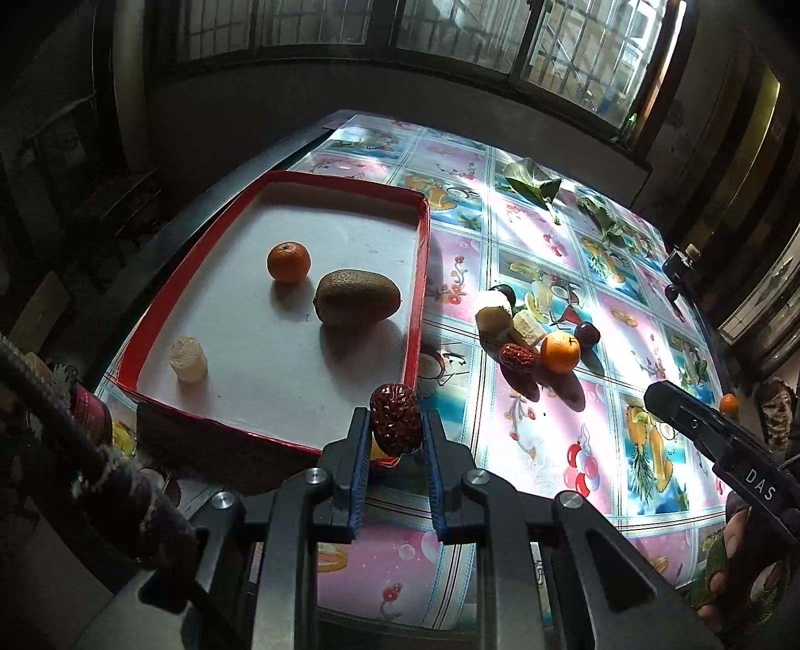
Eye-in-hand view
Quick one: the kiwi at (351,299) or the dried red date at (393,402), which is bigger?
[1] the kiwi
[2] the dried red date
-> 1
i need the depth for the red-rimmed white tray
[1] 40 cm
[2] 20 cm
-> 2
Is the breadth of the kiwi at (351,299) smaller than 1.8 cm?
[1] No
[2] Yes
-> 1
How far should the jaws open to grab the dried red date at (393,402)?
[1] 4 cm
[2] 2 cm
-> 2
